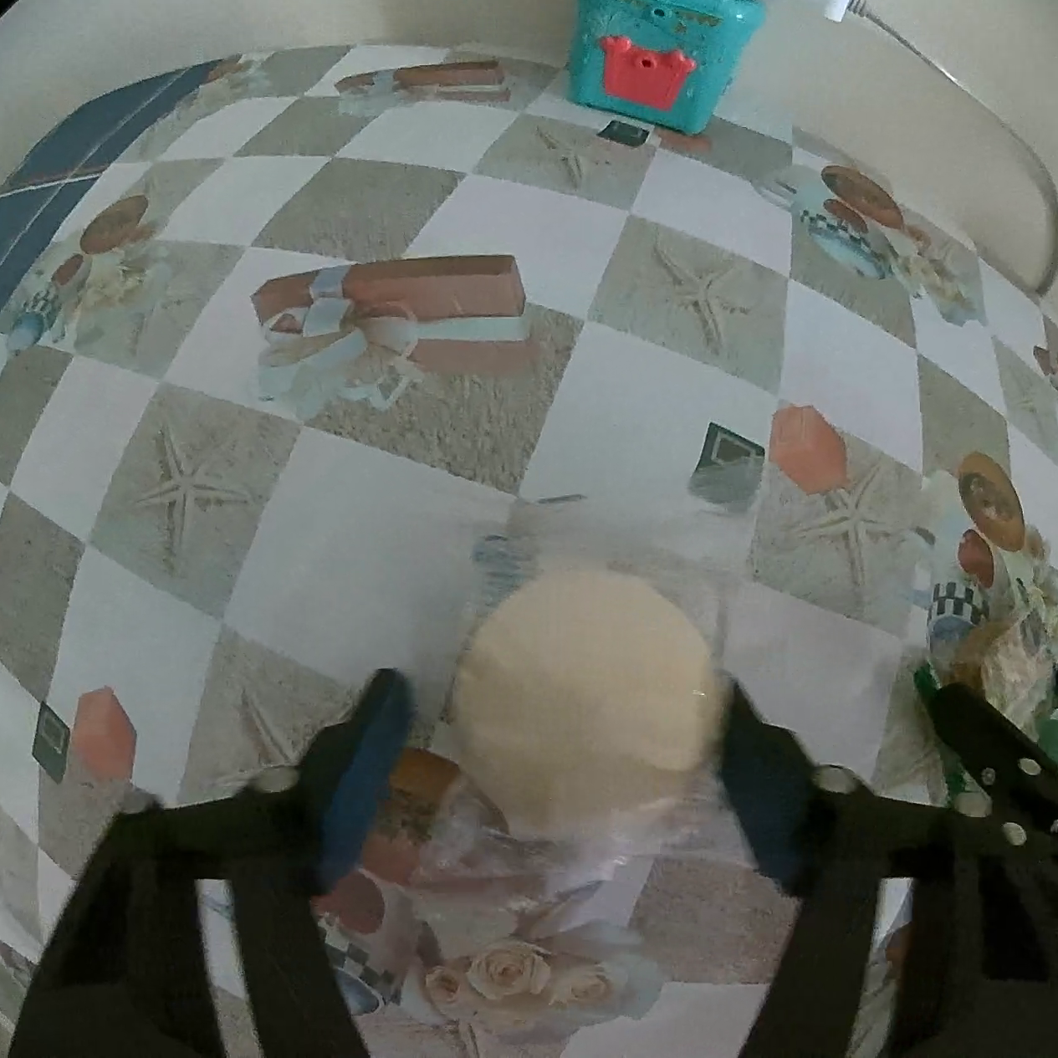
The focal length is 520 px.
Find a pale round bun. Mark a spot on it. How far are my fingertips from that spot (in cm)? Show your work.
Where the fingertips would meet: at (549, 679), depth ≈ 13.1 cm
Pale round bun: at (586, 689), depth ≈ 10.3 cm
Forward = object depth - fingertip depth = 10.3 - 13.1 = -2.8 cm
Right of the fingertips ≈ 0.8 cm
Down from the fingertips ≈ -0.5 cm
Total distance = √(forward² + right² + down²) = √((-2.8)² + 0.8² + (-0.5)²) = 3.0 cm
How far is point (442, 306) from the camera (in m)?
0.146
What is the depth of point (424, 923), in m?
0.107
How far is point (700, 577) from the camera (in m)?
0.135
